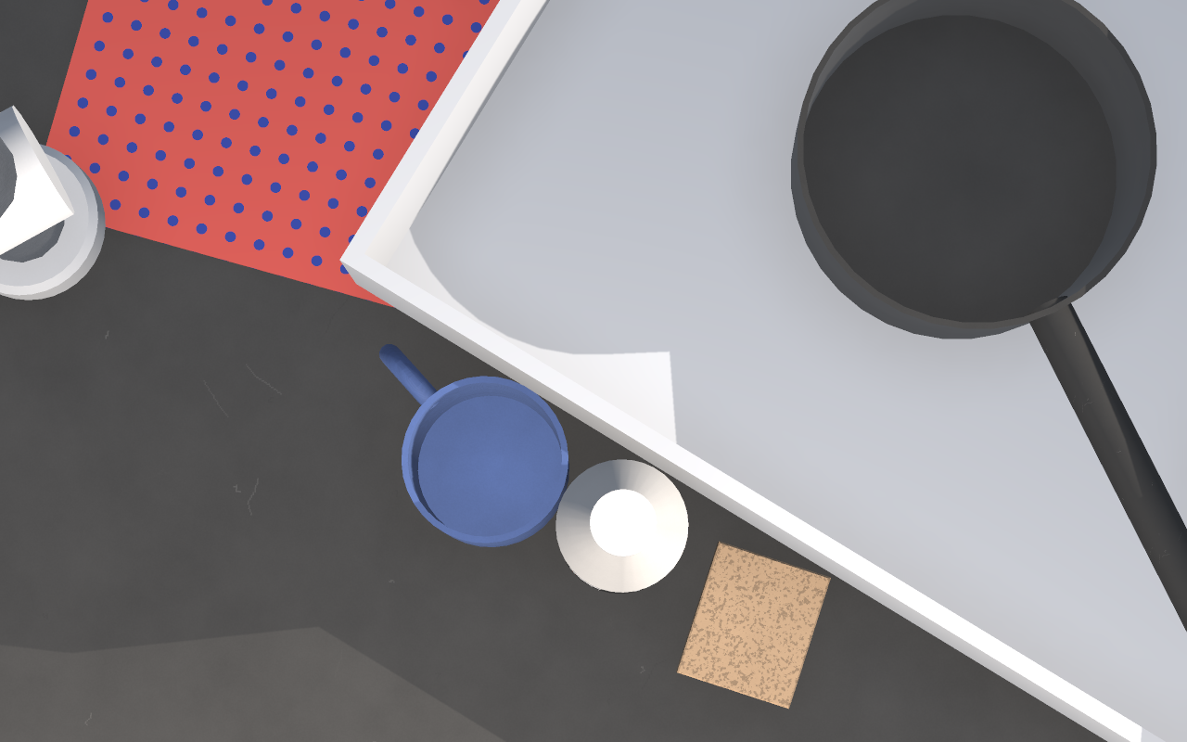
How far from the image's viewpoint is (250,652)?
1758mm

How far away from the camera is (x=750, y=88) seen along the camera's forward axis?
1.773m

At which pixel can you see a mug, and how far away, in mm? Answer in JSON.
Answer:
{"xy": [481, 455], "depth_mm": 1761}

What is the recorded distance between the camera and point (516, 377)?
173.6 cm

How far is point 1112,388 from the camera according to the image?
1.665 meters

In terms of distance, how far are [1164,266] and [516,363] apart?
0.345 metres

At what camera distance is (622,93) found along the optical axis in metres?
1.773

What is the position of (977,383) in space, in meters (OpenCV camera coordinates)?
(0.191, 0.006, 1.764)

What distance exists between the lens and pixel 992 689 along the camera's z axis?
5.768 feet

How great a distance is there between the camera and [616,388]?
1763 mm

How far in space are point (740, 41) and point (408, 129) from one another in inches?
6.75

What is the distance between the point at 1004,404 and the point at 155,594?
1.414 feet

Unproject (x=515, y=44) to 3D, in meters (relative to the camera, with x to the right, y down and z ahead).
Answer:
(-0.038, -0.160, 1.741)

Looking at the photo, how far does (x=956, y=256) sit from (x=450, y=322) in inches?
10.81

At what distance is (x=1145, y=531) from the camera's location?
5.403ft

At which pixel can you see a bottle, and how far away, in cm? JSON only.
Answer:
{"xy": [621, 526], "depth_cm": 158.8}
